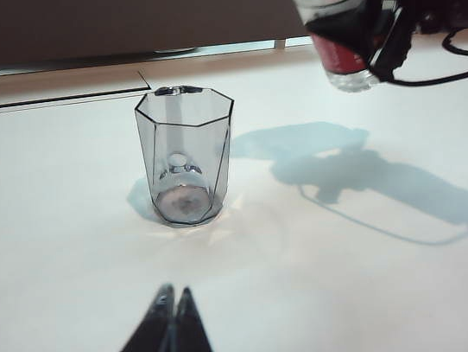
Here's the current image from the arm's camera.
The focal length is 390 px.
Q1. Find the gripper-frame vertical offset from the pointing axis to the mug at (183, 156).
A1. 3.0 inches down.

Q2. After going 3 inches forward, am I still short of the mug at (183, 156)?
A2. Yes.

